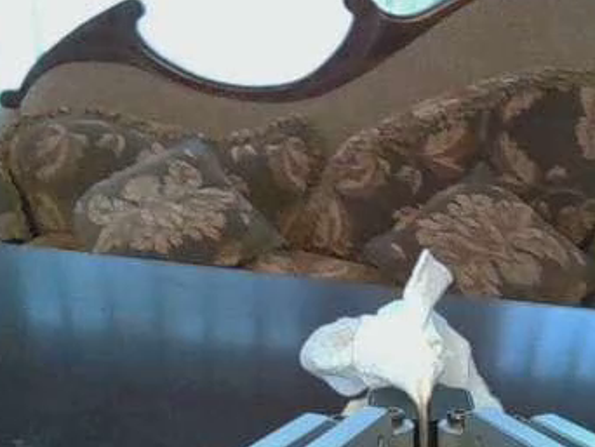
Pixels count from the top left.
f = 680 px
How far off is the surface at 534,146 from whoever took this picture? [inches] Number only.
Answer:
55.2
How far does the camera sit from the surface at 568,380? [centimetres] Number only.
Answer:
42.5
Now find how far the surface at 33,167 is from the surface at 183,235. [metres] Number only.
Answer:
0.442
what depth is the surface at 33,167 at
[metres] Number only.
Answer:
1.577
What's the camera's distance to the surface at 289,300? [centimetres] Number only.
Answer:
51.3
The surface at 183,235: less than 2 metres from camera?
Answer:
yep
